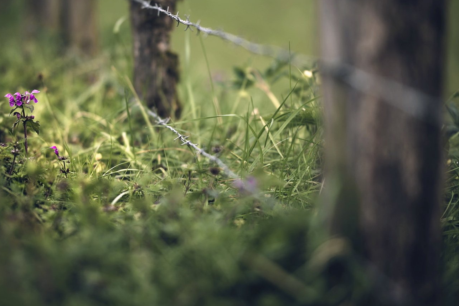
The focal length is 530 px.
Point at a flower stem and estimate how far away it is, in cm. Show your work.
Position in the image: (25, 136)
Edges: (23, 107), (27, 158)
Size in the image = sqrt((27 - 23)^2 + (158 - 107)^2) = 51 px
True size: about 15.0 cm
Depth = focal length * true size / size in the image = 530 * 15.0 / 51 = 155.9 cm
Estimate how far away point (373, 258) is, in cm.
111.5
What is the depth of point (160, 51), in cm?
194.3
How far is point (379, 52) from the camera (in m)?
1.072
